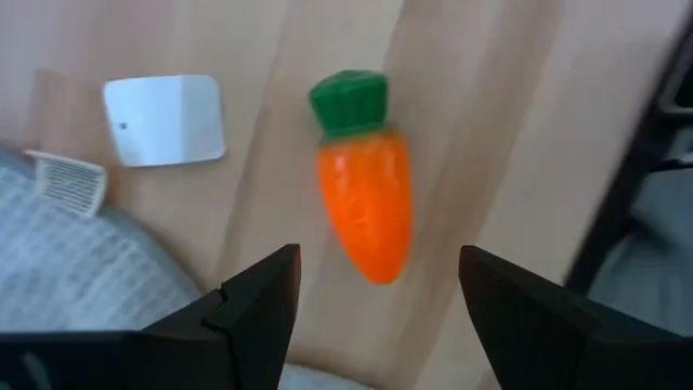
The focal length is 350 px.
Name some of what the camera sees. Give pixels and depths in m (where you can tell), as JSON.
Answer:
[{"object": "small white card", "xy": [165, 119], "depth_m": 0.148}, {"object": "carrot", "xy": [365, 200]}]

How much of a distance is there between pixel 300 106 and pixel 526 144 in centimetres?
15.7

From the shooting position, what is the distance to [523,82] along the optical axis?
23.2 centimetres

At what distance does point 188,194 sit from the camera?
0.645 ft

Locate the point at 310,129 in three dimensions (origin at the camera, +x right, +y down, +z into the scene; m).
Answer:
(-0.023, -0.040, 0.206)

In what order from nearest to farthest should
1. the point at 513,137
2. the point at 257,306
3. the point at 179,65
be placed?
the point at 257,306
the point at 179,65
the point at 513,137

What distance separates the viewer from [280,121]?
201mm

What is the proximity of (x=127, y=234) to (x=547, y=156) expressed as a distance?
267 millimetres

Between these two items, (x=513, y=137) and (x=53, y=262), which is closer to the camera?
(x=53, y=262)

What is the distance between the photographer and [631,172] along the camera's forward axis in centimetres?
26.0

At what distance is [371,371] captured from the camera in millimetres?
251

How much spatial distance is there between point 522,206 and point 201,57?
0.227m

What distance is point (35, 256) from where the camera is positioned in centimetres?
17.3

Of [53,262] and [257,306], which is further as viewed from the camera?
[53,262]

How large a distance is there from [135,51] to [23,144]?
0.072 metres

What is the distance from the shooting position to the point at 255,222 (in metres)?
0.209

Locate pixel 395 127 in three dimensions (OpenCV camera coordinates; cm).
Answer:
(2.8, -4.4, 21.7)

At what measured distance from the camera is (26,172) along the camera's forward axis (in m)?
0.157
